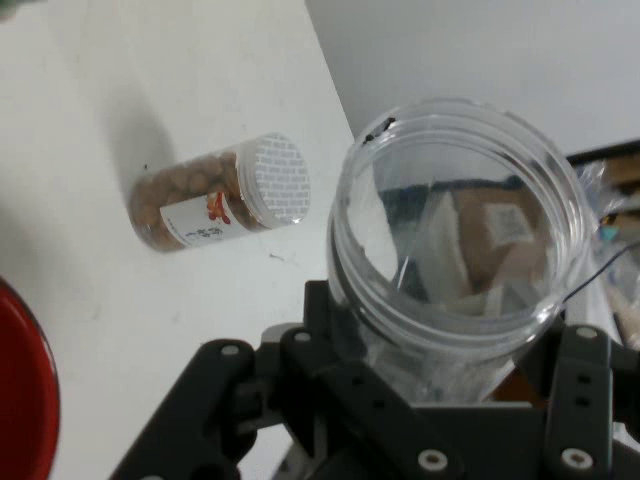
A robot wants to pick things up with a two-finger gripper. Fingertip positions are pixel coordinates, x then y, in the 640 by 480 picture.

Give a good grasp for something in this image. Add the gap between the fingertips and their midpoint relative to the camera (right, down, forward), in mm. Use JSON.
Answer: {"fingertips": [[231, 129], [266, 246]], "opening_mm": 85, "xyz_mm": [-50, -36, 425]}

